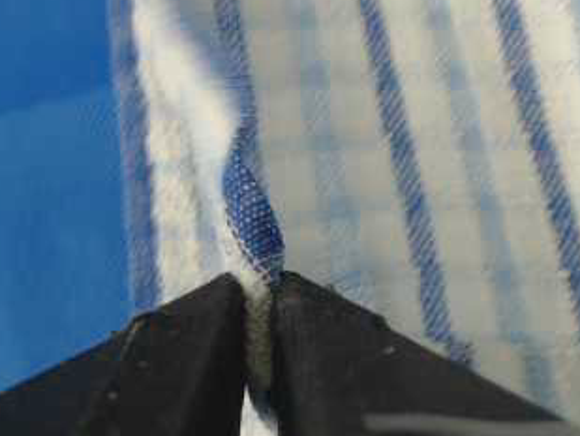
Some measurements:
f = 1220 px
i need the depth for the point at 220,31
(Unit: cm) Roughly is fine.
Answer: 25 centimetres
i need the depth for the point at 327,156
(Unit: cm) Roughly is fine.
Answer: 24 centimetres
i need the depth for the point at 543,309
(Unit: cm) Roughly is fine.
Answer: 22 centimetres
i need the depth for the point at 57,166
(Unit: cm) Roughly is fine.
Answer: 25 centimetres
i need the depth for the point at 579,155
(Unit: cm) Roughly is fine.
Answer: 23 centimetres
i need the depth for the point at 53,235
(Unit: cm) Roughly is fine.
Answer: 25 centimetres
